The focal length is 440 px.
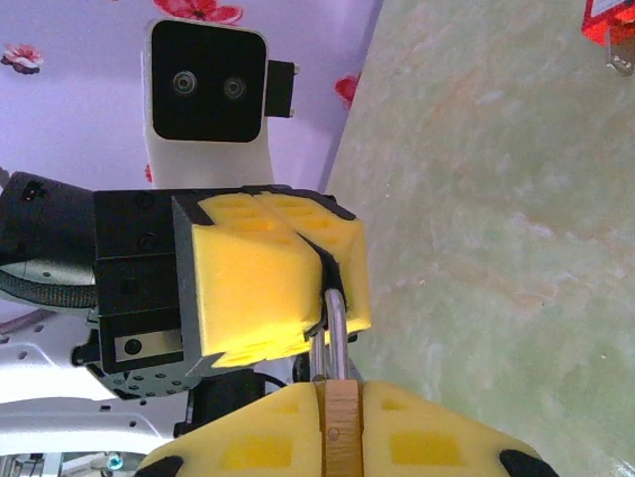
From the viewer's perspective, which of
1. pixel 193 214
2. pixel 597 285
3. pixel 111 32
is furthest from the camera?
pixel 111 32

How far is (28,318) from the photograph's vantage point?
11.65 inches

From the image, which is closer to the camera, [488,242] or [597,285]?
[597,285]

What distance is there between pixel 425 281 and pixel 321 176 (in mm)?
393

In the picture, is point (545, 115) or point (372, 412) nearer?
point (372, 412)

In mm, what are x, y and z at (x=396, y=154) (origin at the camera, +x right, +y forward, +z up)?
(82, 450, 87)

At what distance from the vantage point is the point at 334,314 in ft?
0.306

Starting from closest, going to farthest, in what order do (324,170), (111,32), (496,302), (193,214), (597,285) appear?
(193,214) < (597,285) < (496,302) < (111,32) < (324,170)

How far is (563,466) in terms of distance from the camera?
0.213 m

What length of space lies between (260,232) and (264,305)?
19mm

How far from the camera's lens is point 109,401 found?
0.372m

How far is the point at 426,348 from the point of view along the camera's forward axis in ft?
1.106

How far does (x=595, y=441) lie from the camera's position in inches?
7.94

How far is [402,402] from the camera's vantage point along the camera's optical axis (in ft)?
0.263

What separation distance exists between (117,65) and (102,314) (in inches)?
21.57

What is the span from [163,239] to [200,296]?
5.8cm

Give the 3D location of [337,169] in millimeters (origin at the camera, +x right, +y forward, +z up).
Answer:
(28, 600, 95)

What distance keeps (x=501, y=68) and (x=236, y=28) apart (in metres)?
0.238

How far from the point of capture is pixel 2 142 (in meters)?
0.591

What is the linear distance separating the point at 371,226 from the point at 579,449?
294 millimetres

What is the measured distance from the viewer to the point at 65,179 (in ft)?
2.044

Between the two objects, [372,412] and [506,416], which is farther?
[506,416]

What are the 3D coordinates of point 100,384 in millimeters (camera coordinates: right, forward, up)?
(-140, 287, -94)
